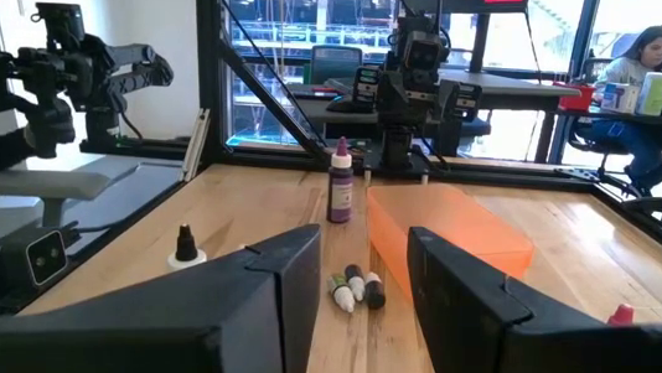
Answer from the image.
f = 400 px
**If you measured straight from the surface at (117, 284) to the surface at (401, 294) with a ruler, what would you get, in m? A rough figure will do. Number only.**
0.29

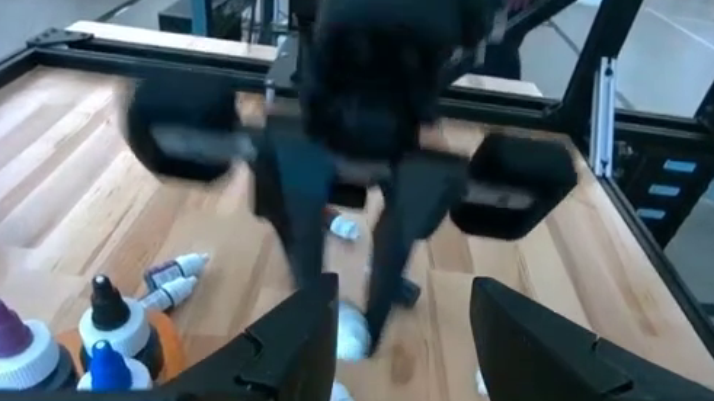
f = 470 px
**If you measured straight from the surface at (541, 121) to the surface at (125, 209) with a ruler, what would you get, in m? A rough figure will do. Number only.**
0.55

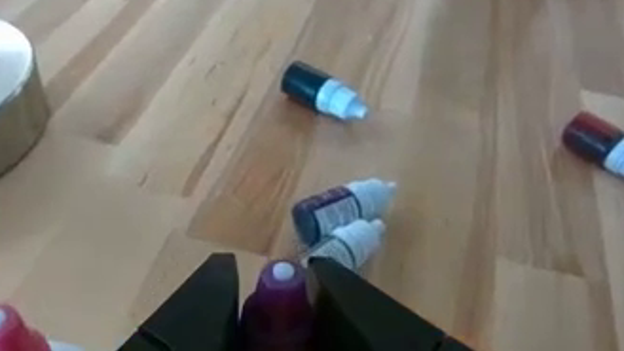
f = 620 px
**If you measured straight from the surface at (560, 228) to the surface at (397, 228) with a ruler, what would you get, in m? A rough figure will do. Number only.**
0.07

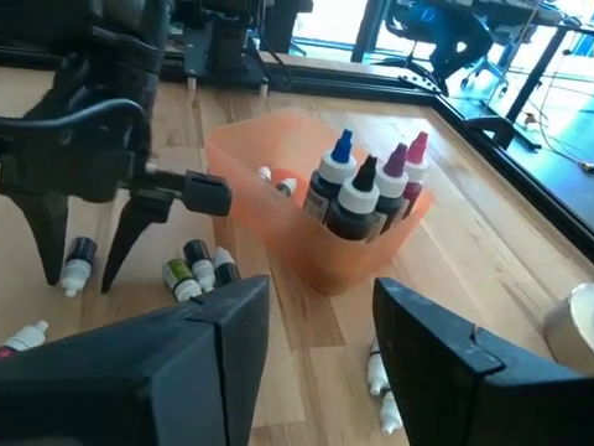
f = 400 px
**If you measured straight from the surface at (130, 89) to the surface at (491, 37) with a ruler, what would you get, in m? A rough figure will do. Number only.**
3.26

